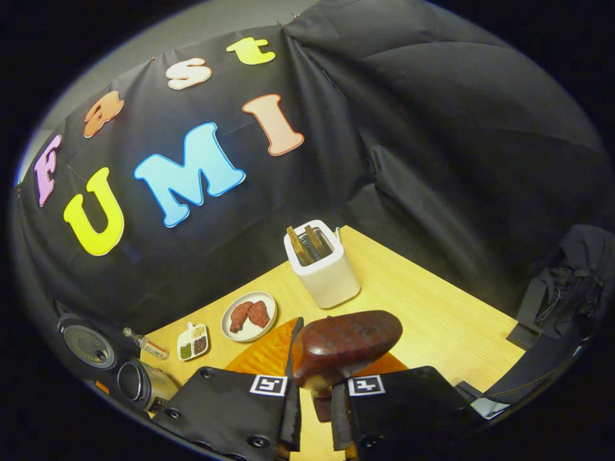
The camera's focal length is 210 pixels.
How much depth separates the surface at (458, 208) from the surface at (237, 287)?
0.166 metres

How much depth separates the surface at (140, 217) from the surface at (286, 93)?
0.163 metres

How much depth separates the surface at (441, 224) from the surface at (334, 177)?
0.213 metres

